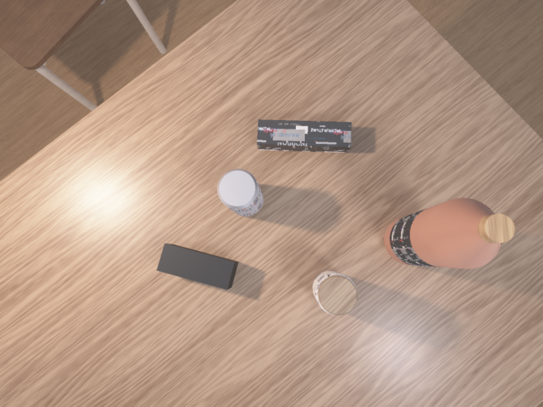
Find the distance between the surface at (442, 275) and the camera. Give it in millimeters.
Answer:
685 mm
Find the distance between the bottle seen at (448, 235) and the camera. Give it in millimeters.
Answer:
443 mm
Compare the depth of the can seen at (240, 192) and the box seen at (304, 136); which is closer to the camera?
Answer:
The can
